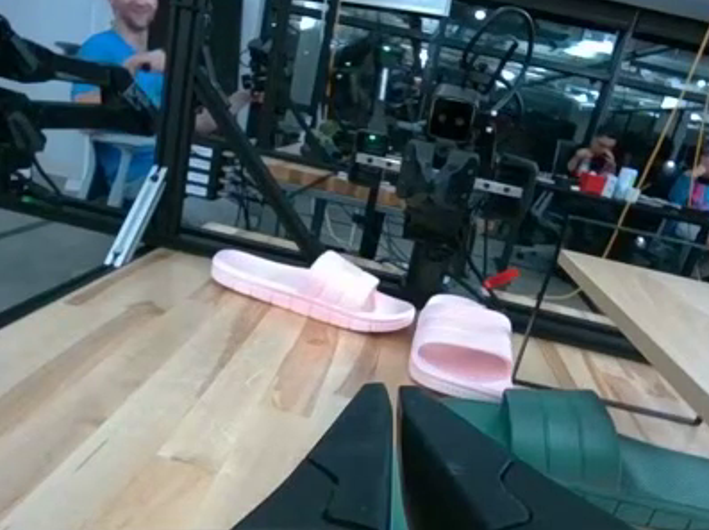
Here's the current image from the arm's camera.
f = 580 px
How much should the hand move in the plane perpendicular to the gripper's axis to point right at the teal slide located at (665, 489)? Answer in a sentence. Go 20.7 cm to the right and 20.5 cm down.
How far should the end effector advance along its axis to be level with the teal slide located at (665, 489)? Tell me briefly. About 23.8 cm.
